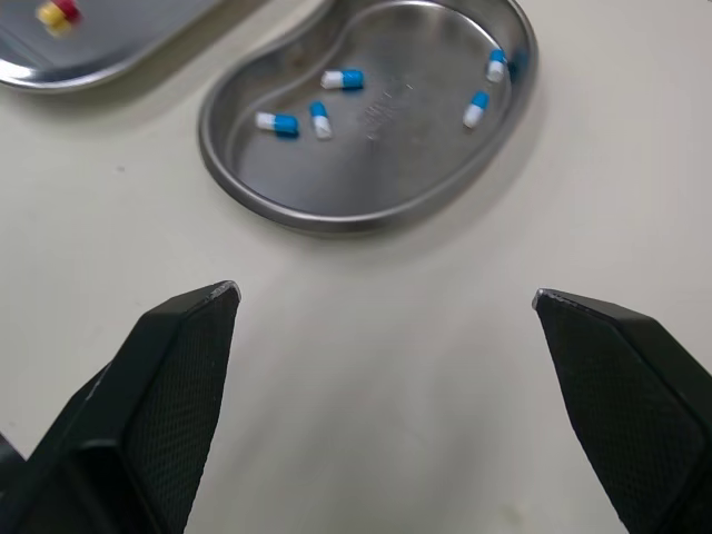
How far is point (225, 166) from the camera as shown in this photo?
17.6 cm

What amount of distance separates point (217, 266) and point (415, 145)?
107 millimetres

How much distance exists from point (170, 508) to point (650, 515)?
0.071 meters

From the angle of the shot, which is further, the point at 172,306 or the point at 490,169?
the point at 490,169

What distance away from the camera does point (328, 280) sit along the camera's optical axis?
0.593 ft

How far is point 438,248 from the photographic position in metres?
0.188

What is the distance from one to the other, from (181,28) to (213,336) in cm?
19.4

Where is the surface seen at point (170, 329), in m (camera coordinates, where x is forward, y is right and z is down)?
(0.069, -0.029, 0.010)

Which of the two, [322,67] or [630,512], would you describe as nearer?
[630,512]

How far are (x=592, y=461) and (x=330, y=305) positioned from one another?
112mm

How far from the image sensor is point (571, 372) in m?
0.088

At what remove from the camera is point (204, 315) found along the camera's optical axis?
80mm

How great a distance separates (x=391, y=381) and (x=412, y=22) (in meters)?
0.194

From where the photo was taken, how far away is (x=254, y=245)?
190mm

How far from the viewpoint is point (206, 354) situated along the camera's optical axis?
0.263 ft

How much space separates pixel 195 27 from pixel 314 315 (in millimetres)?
175

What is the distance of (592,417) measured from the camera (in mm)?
79

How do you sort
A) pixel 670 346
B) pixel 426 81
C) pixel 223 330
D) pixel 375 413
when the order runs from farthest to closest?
pixel 426 81 > pixel 375 413 > pixel 223 330 > pixel 670 346

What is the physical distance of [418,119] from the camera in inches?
8.46

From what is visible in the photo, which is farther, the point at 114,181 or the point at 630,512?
the point at 114,181

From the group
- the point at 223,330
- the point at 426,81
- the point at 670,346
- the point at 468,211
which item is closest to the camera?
the point at 670,346

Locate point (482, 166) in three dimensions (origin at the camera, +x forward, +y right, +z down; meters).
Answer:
(0.188, 0.054, -0.044)

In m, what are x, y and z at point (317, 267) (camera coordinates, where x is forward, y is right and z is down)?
(0.184, -0.017, 0.000)
